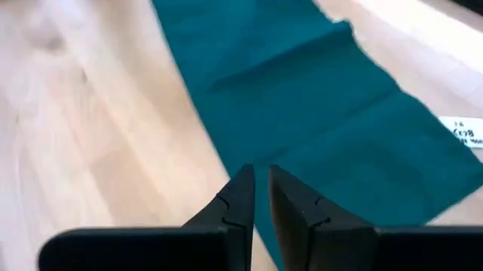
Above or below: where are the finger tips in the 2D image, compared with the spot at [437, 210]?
above
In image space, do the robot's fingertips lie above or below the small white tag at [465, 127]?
below
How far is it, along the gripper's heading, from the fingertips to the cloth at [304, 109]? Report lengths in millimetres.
179
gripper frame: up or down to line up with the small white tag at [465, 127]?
down
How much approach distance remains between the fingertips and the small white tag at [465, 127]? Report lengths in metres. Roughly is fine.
0.15
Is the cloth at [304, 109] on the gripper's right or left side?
right
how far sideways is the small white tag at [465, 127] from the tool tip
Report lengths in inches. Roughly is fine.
9 right
